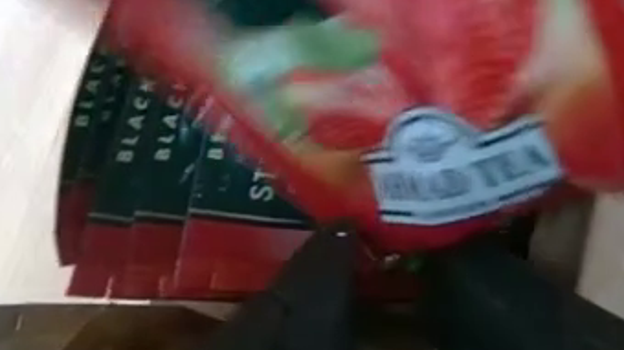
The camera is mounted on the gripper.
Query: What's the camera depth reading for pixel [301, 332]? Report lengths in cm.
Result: 6.5
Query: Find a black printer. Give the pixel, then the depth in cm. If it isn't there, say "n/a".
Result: n/a
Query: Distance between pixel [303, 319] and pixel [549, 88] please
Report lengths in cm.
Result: 4.4
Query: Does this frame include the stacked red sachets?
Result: yep
